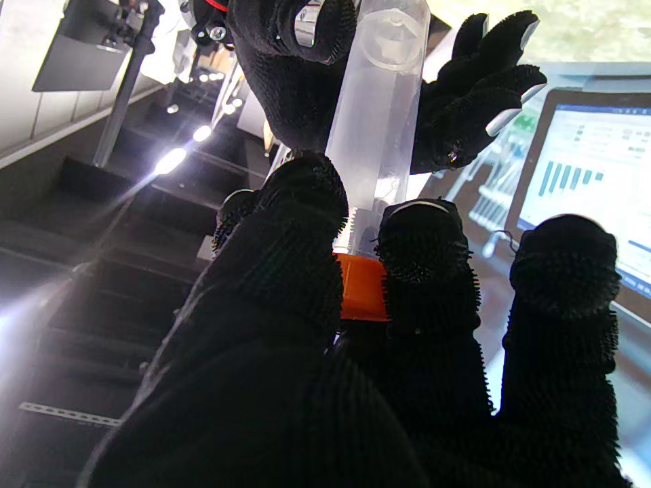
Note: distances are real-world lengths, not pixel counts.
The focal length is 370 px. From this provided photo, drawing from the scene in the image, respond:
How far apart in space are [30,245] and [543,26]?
4.15 meters

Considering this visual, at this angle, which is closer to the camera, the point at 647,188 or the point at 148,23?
the point at 647,188

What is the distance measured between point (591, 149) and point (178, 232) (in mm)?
4916

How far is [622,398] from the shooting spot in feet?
1.67

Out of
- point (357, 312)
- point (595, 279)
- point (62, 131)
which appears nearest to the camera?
point (595, 279)

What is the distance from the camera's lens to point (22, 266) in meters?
3.44

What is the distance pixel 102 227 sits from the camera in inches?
172.34

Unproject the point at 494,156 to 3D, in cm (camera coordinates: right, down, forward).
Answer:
(44.2, -23.0, 93.0)

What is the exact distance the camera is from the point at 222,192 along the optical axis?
17.484 feet

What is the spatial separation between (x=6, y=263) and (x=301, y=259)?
14.074 ft

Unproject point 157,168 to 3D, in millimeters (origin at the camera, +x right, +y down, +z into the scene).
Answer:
(-2194, -999, 5127)

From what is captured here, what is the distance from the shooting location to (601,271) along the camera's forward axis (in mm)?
73

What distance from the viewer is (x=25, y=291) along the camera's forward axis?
10.724 feet

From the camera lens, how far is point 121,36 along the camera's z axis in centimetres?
115.3

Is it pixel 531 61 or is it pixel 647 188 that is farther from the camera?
pixel 531 61

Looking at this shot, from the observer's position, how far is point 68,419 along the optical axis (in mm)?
2496

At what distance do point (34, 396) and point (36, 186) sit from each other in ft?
8.71

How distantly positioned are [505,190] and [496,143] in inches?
6.39

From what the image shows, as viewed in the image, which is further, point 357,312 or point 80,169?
point 80,169

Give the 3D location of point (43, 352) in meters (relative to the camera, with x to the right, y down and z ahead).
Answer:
(-2.010, 0.777, 2.853)

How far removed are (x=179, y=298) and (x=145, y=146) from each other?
2449mm

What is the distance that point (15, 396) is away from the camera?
246.8 cm

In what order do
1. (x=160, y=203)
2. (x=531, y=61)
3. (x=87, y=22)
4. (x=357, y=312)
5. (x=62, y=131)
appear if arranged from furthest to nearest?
(x=160, y=203) → (x=62, y=131) → (x=87, y=22) → (x=531, y=61) → (x=357, y=312)
